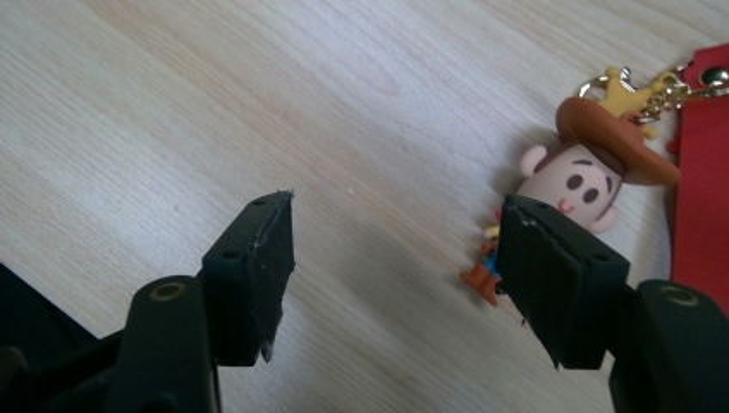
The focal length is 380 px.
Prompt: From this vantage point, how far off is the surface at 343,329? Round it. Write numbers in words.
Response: thirteen centimetres

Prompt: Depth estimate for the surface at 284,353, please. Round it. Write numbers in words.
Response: thirteen centimetres

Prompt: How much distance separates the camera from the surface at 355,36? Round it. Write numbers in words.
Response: fourteen centimetres

